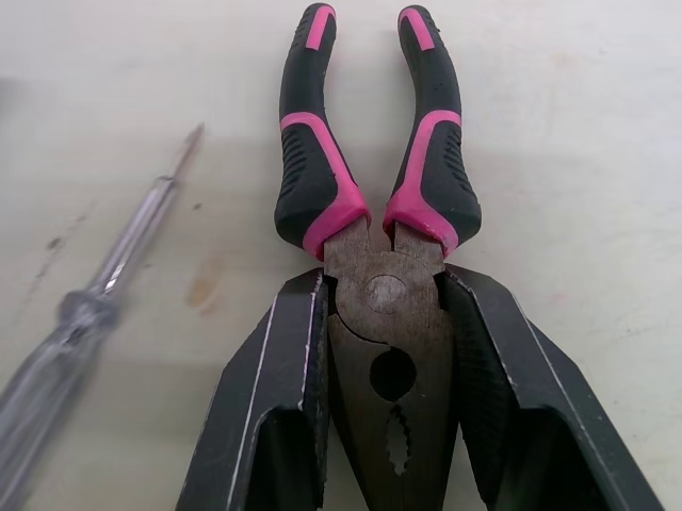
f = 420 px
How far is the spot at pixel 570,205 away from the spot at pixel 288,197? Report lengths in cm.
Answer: 7.9
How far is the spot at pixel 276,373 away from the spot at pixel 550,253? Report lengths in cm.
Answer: 8.0
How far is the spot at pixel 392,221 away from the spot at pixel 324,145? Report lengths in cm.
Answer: 2.5
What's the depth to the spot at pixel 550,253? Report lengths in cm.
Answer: 10.8
